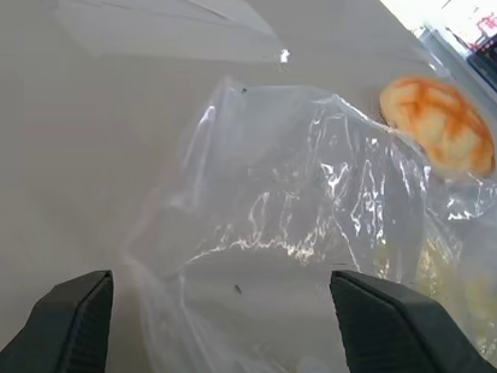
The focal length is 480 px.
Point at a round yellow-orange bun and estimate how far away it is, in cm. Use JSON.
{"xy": [425, 107], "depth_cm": 30.7}
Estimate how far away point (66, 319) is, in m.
0.074
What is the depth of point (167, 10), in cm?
23.1
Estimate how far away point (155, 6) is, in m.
0.228
